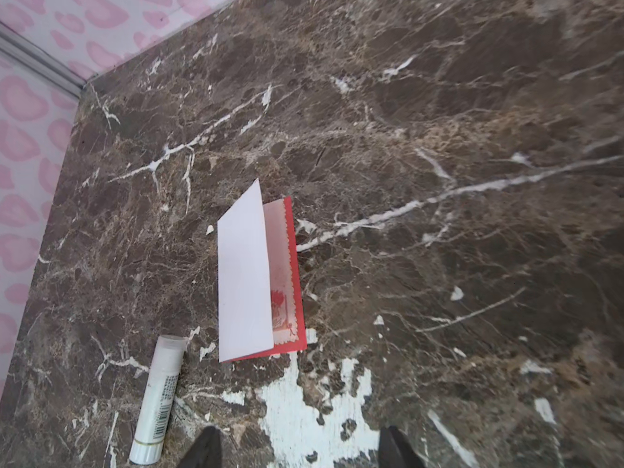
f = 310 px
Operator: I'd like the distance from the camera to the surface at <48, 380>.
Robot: 14.8 inches
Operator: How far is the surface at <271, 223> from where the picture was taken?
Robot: 11.1 inches
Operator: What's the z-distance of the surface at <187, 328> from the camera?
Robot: 11.6 inches
